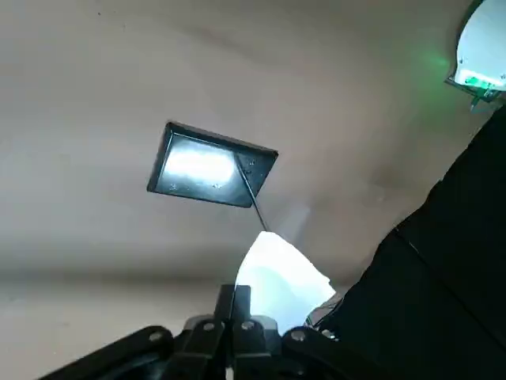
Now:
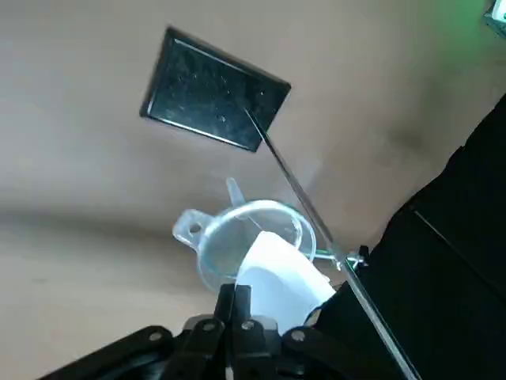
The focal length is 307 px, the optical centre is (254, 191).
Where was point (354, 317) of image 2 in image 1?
[350, 334]
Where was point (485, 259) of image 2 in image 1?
[464, 284]
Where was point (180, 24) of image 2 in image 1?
[178, 119]
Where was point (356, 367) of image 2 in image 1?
on the gripper
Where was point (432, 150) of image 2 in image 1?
[413, 186]
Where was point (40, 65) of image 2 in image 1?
[62, 163]
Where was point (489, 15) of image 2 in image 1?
[452, 79]
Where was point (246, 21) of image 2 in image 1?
[235, 109]
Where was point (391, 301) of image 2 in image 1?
[383, 319]
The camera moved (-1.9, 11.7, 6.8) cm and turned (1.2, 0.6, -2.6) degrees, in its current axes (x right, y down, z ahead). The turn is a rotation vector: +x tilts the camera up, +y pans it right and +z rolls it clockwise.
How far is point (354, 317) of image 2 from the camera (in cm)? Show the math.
Match in image 1: (350, 334)
Lens distortion: small
Corrected for the turn = (350, 334) rotated by (-1.2, -0.6, 2.6) degrees = (341, 346)
Shift in y = 346 − 317 = 29 px
Pixels from centre = 346 − 191 = 155 px
Depth = (focal length × move down − pixels from centre × move ahead) ÷ shift = (307 × 11.7 − 155 × 6.8) ÷ 29 = (3591.9 − 1054) ÷ 29 = 2537.9 ÷ 29 = 87.5 cm
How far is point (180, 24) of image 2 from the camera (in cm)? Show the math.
Match in image 1: (178, 119)
Lens distortion: small
Corrected for the turn = (178, 119) rotated by (-1.2, -0.6, 2.6) degrees = (178, 122)
Shift in y = 122 − 24 = 98 px
Pixels from centre = 122 − 191 = -69 px
Depth = (focal length × move down − pixels from centre × move ahead) ÷ shift = (307 × 11.7 − (-69) × 6.8) ÷ 98 = (3591.9 − (-469.2)) ÷ 98 = 4061.1 ÷ 98 = 41.4 cm
